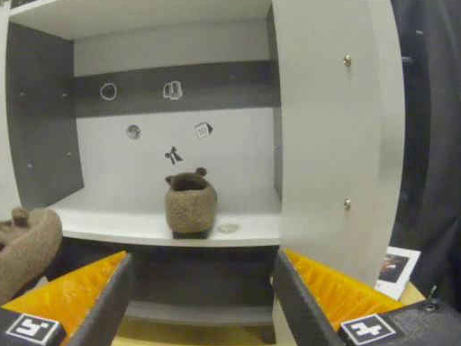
For my lab report, what is the width of the plush toy @ x=189, y=199?
[A] 7.8 centimeters [B] 4.8 centimeters
Answer:
[A]
Would you say the dark strip @ x=233, y=85 or the plush toy @ x=189, y=199 is farther from the camera?
[A] the plush toy [B] the dark strip
Answer:
[B]
How far apart are the plush toy @ x=189, y=199 and the dark strip @ x=233, y=85 in real space, point to point?
[A] 56.0 centimeters [B] 35.1 centimeters
Answer:
[B]
